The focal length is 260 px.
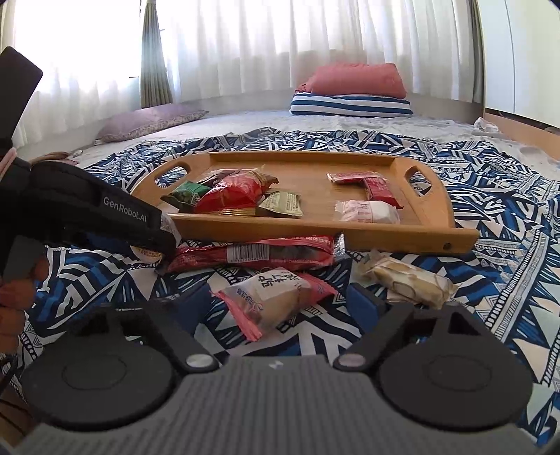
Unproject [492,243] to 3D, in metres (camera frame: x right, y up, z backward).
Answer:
(0.213, -0.021, -0.193)

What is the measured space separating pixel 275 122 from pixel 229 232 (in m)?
0.90

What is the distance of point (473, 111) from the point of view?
1305mm

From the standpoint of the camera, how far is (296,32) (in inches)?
54.06

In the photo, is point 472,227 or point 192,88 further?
point 192,88

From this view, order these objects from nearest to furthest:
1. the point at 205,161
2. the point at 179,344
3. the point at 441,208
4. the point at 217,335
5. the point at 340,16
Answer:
the point at 179,344
the point at 217,335
the point at 441,208
the point at 205,161
the point at 340,16

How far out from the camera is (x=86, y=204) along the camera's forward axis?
0.10 m

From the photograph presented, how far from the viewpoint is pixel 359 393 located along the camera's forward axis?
44mm

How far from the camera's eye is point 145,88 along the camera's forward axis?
1.49m

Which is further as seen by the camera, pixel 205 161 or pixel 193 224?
pixel 205 161

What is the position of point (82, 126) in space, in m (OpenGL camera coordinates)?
(-1.147, 0.571, -1.151)

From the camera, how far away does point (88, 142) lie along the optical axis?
1236 mm

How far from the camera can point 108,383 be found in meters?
0.04

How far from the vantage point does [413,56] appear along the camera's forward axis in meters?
1.26

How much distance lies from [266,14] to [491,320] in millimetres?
1899

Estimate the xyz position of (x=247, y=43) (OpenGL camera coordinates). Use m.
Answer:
(-0.199, 1.211, -1.454)

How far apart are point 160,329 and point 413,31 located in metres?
1.92

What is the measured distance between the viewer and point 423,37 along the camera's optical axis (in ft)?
3.87

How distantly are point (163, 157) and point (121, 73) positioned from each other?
1.46 metres

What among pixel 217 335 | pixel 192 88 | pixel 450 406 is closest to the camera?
pixel 450 406

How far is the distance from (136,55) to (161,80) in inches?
12.09

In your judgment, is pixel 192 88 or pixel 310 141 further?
pixel 192 88

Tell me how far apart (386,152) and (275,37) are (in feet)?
4.62
